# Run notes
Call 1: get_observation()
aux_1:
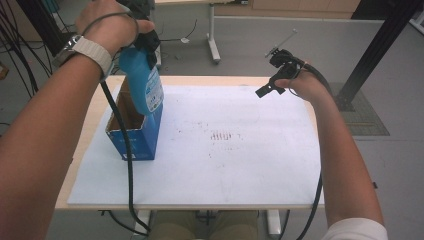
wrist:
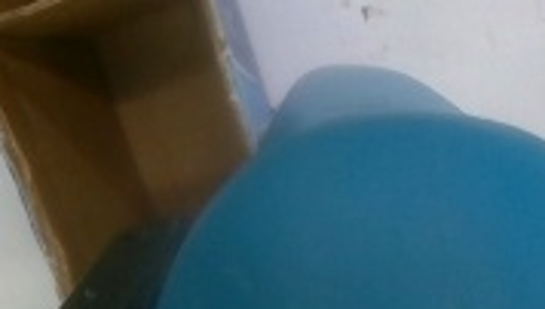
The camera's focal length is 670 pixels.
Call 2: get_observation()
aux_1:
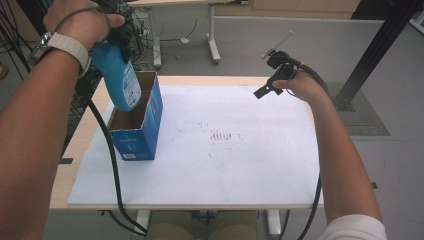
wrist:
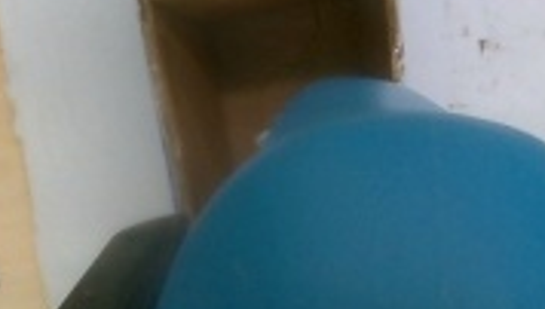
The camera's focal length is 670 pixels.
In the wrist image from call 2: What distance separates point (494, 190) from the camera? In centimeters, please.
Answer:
~7.4 cm
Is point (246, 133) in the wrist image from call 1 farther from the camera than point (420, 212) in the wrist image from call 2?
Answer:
yes
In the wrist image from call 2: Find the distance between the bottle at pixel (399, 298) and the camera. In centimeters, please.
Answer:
~6.6 cm
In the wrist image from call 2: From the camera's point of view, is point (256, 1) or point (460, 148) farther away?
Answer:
point (256, 1)
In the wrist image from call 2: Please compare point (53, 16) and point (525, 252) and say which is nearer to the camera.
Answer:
point (525, 252)
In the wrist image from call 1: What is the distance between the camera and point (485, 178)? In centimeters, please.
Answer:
~7.4 cm
